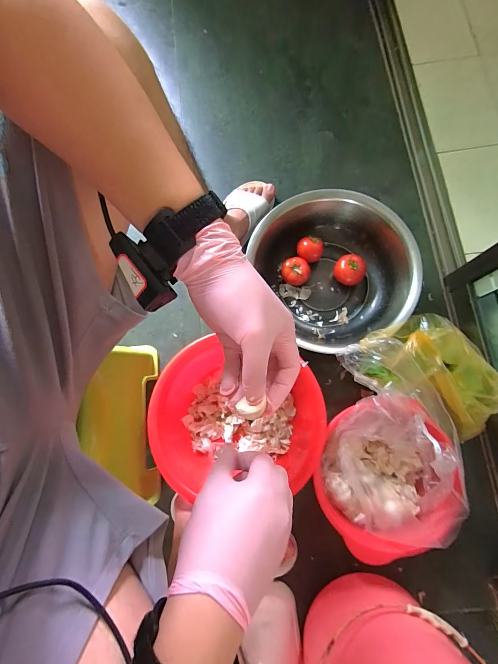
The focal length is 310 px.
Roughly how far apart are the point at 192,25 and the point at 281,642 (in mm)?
1569

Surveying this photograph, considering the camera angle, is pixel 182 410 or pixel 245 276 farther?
pixel 182 410

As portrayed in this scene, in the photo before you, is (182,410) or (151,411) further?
(182,410)

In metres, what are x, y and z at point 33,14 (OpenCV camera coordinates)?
(-0.130, -0.192, 0.187)

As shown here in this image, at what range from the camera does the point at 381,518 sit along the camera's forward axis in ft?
1.997

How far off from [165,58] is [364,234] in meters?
0.801

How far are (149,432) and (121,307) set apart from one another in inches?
12.11

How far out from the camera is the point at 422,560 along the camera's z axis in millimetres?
649

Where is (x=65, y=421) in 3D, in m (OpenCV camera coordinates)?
(-0.223, 0.108, 0.378)

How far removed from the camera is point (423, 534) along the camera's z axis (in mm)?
550

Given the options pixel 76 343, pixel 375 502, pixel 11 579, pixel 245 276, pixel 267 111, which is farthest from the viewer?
pixel 267 111

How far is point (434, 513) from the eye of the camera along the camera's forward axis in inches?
22.60

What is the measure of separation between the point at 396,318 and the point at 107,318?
54.2 centimetres

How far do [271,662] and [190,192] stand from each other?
699 mm

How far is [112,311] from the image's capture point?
0.410 metres

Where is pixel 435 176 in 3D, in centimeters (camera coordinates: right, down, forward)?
(51.1, -42.7, 85.2)

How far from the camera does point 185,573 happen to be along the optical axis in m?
0.210

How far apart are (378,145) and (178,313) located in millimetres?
730

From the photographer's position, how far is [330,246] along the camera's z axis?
2.595ft

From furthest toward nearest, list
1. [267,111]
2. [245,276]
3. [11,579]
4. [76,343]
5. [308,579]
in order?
[267,111], [308,579], [76,343], [11,579], [245,276]

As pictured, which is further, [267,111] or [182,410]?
[267,111]

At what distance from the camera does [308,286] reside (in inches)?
30.40

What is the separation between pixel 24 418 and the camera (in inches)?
12.56
